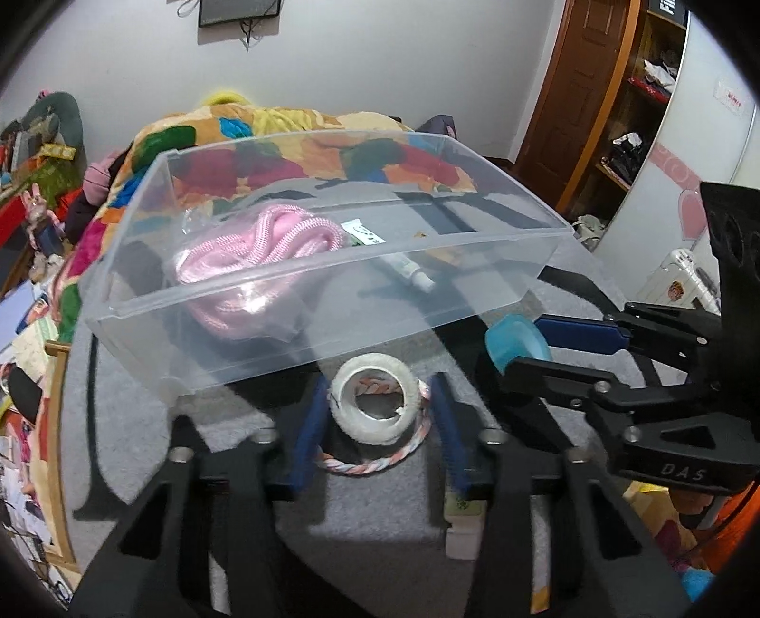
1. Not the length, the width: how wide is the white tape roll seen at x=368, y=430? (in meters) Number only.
0.037
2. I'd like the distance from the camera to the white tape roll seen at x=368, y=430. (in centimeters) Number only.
11.2
